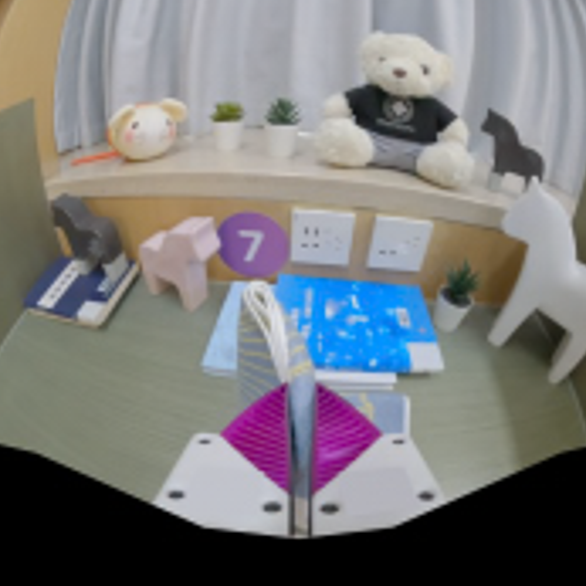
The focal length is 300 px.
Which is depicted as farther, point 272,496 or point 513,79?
point 513,79

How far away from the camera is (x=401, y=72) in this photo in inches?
11.89

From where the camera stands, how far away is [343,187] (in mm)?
384

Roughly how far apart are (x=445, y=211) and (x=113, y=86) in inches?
33.18

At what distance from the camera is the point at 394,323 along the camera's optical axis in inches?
16.05

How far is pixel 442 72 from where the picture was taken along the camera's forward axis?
0.309 m

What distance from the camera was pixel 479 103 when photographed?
60.2 cm

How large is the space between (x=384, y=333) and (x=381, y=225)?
0.505ft

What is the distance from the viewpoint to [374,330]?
398 millimetres

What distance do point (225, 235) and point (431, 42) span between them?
0.681 metres

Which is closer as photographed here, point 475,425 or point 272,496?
point 272,496

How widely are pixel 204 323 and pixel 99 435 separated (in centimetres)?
23.5

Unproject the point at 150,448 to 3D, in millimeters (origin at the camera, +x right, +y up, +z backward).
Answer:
(-163, -182, -276)

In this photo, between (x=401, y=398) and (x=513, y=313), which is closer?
(x=401, y=398)

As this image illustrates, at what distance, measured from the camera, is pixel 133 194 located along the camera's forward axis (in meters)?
0.419

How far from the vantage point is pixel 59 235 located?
0.490m

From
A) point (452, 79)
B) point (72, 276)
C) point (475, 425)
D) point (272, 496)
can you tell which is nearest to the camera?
point (272, 496)

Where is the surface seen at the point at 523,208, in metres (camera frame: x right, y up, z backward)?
(0.316, 0.109, -0.301)

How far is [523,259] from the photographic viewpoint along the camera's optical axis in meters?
0.411

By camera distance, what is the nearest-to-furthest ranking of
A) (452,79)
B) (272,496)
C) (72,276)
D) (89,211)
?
(272,496)
(452,79)
(89,211)
(72,276)

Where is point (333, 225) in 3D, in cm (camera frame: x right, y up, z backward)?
(5.8, 9.7, -41.4)

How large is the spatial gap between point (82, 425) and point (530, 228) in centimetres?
64.9

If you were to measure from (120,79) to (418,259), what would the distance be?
838 mm
